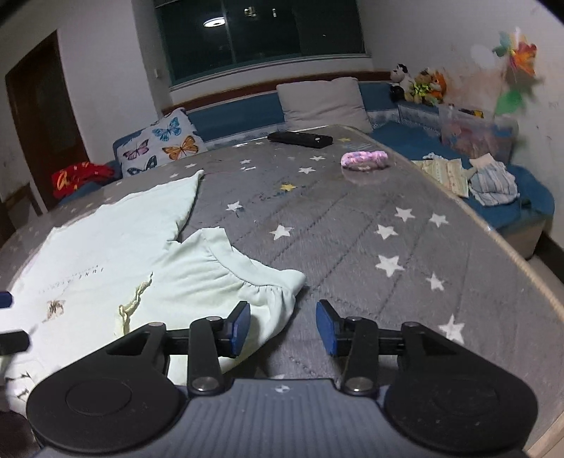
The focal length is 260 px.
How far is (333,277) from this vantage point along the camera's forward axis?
20.0cm

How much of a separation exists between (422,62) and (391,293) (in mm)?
2090

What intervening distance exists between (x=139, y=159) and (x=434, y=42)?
2.19 m

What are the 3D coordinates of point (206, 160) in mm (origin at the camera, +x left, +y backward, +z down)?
(168, -544, -184)

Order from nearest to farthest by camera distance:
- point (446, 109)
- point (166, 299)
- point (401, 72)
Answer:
point (166, 299), point (446, 109), point (401, 72)

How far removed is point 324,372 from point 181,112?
6.364ft

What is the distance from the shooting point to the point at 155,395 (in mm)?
47

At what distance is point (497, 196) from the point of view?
0.74 m

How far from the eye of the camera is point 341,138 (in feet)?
1.66

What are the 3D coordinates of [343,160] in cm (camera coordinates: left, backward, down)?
(-9.5, -38.4, -12.9)

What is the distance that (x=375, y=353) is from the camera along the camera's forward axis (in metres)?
0.07

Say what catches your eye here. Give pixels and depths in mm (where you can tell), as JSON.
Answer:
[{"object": "grey star-print table", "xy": [370, 226], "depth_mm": 244}, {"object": "black remote", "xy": [300, 139], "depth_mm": 497}, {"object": "pink hair tie", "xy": [365, 159]}]

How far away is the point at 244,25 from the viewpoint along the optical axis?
1.94 m

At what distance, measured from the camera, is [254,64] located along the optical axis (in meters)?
2.10

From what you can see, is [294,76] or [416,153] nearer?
[416,153]

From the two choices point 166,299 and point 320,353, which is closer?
point 320,353

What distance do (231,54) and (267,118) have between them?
44.55 inches

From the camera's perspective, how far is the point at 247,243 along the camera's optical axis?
0.26 m
